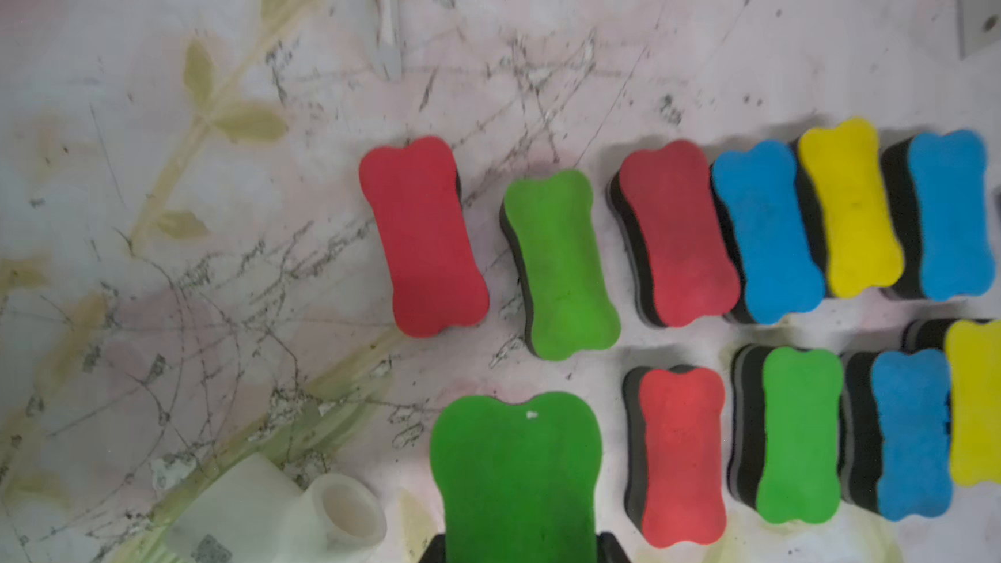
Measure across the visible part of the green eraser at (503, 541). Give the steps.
Physical size ≈ 3.1 cm
Endpoints: (446, 541), (595, 541)
Size in pixels = 595 - 446 = 149 px
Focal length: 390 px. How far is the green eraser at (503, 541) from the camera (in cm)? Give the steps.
Depth = focal length * physical size / size in pixels = 390 * 3.1 / 149 = 8.1 cm
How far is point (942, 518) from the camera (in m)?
0.197
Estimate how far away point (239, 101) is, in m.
0.163
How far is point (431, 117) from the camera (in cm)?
17.1
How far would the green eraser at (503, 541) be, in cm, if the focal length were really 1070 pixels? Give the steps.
Depth = focal length * physical size / size in pixels = 1070 * 3.1 / 149 = 22.3 cm
